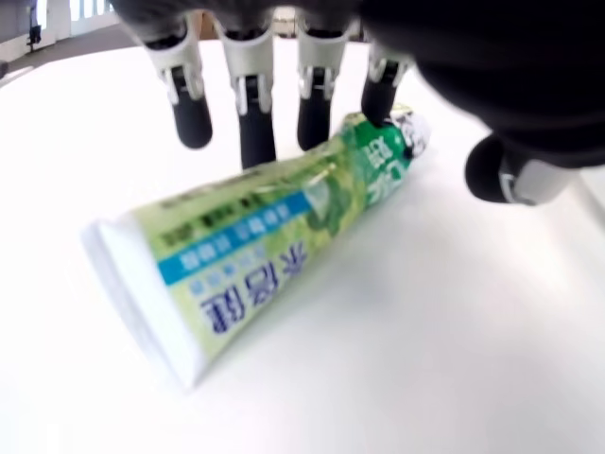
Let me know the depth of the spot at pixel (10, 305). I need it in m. I'd say 0.137 m.
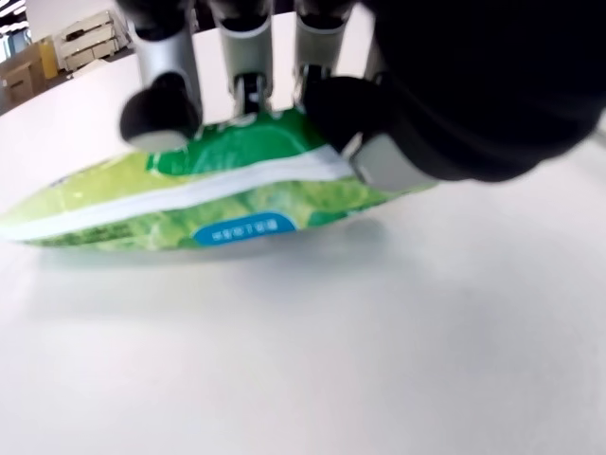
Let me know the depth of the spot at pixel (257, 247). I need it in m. I'd say 0.130 m.
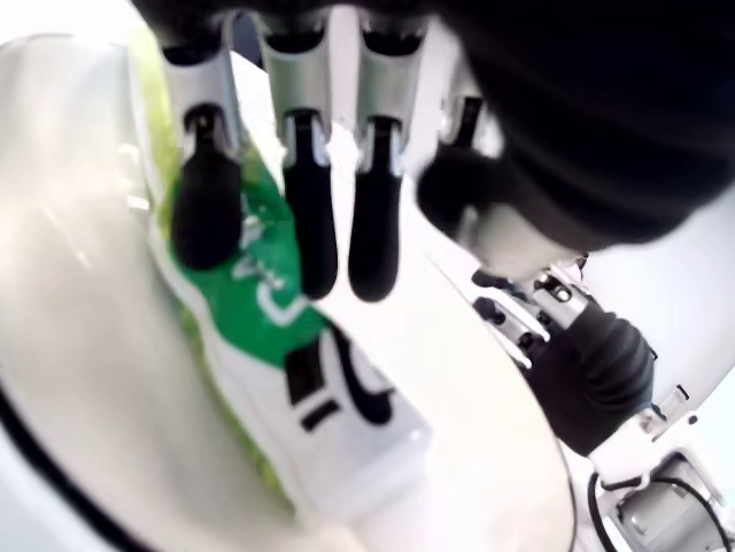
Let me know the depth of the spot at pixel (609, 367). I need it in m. I'd say 0.211 m.
